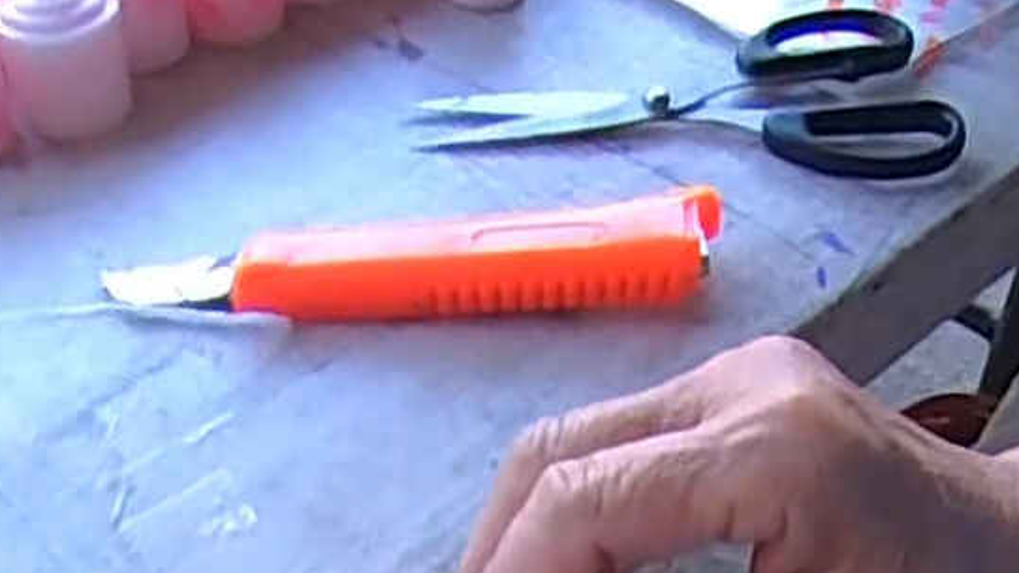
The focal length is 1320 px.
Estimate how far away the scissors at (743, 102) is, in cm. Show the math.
Edges: (416, 106), (966, 146)
True span parallel to the image plane ≈ 18.0 cm
Span in pixels = √((966 - 416)² + (146 - 106)²) = 551 px
Distance = focal length · true span / span in pixels = 1320 · 18.0 / 551 = 43.1 cm
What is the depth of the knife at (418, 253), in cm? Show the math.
Edges: (109, 300), (722, 233)
True span parallel to the image plane ≈ 16.6 cm
Span in pixels = √((722 - 109)² + (300 - 233)²) = 617 px
Distance = focal length · true span / span in pixels = 1320 · 16.6 / 617 = 35.5 cm
